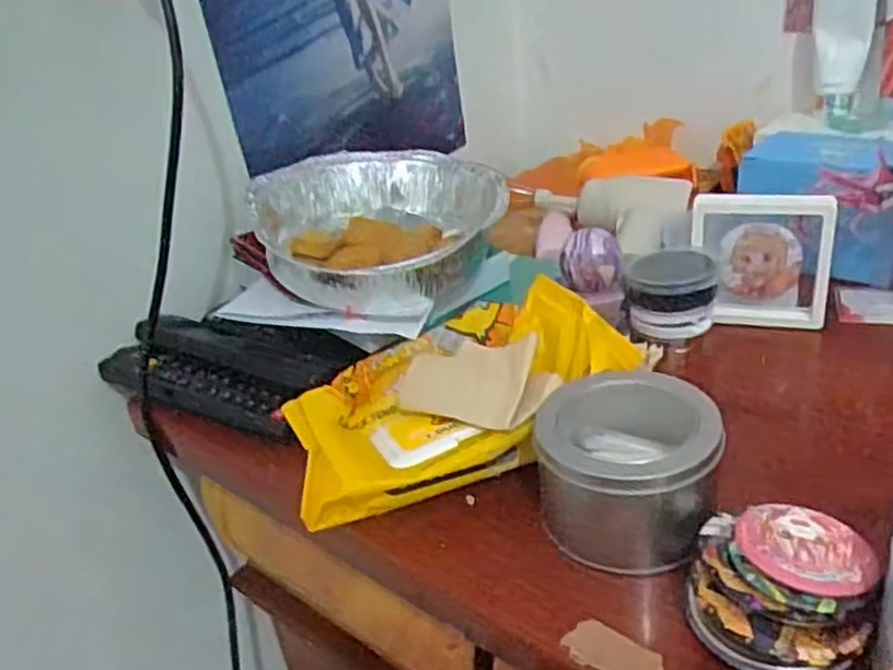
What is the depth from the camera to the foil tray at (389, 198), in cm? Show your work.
Opposite edges: (249, 214), (507, 208)
Real size parallel to the image plane ≈ 19.1 cm
Size in pixels = √((507 − 249)² + (214 − 208)²) = 258 px
Focal length ≈ 790 px
Distance from the camera = focal length × real size / size in pixels = 790 × 19.1 / 258 = 58.5 cm
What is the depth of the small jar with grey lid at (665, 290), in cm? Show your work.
Opposite edges: (669, 249), (669, 342)
Real size parallel to the image plane ≈ 6.2 cm
Size in pixels = 342 − 249 = 93 px
Distance from the camera = focal length × real size / size in pixels = 790 × 6.2 / 93 = 52.7 cm
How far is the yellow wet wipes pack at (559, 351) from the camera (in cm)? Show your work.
Opposite edges: (300, 516), (641, 350)
Real size parallel to the image plane ≈ 22.3 cm
Size in pixels = √((641 − 300)² + (516 − 350)²) = 379 px
Distance from the camera = focal length × real size / size in pixels = 790 × 22.3 / 379 = 46.5 cm
